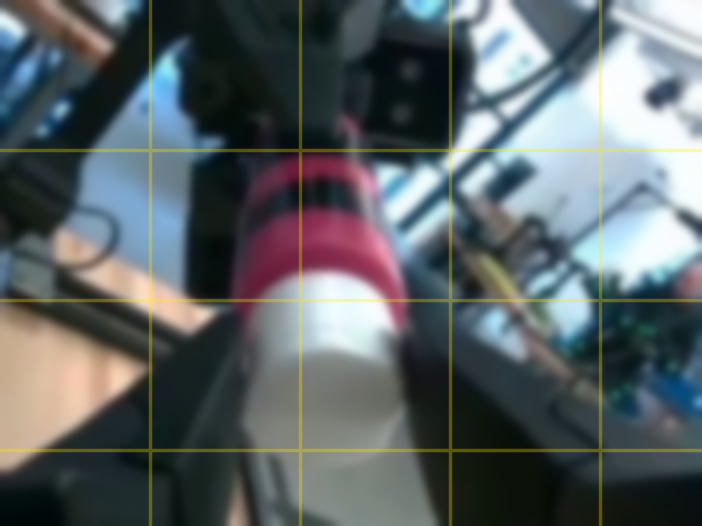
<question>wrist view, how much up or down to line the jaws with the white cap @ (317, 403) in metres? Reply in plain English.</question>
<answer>Jog 0.004 metres down.</answer>
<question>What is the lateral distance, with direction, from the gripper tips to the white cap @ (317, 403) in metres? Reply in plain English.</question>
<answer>From here, 0.004 metres left.</answer>
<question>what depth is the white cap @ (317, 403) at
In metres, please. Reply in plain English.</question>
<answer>I'd say 0.100 metres.</answer>
